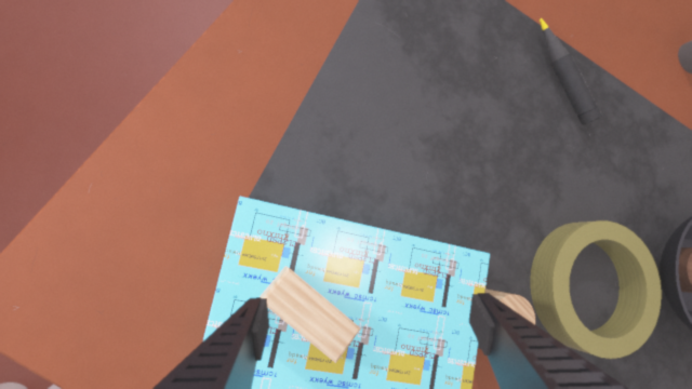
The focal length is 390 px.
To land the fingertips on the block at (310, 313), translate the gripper 0.03 meters left, 0.05 meters down and 0.07 meters forward.
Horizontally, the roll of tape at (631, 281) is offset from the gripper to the right.
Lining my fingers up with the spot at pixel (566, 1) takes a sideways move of 0.20 meters right.
